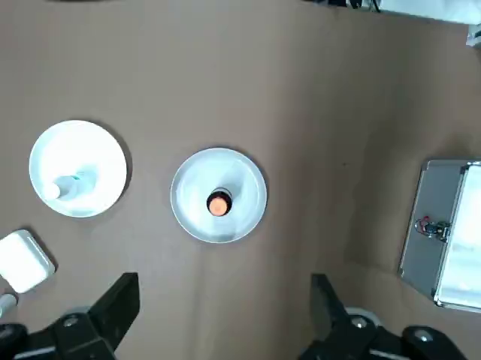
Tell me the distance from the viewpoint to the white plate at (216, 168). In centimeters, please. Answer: 56.6 cm
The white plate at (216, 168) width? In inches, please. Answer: 7.3 in
